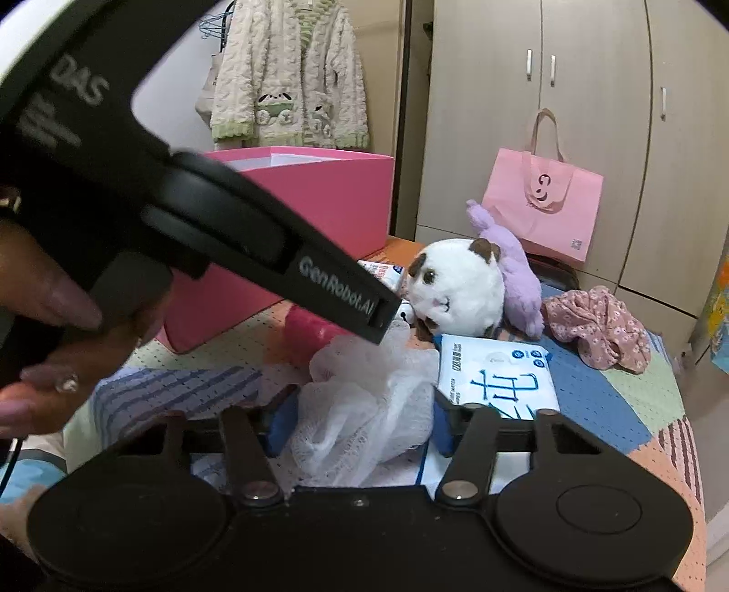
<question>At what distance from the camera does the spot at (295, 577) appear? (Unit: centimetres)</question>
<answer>Looks like 3.7 cm.</answer>
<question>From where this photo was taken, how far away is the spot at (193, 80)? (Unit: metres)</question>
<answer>1.120 m or so.</answer>
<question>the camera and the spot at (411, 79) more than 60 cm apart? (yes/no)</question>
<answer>yes</answer>
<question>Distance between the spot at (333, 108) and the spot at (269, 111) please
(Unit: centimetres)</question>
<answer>Around 26.2 cm, point to point.</answer>
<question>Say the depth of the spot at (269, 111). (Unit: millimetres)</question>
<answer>Close to 874 mm.</answer>
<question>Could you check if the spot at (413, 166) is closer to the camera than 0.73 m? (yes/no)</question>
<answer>no</answer>
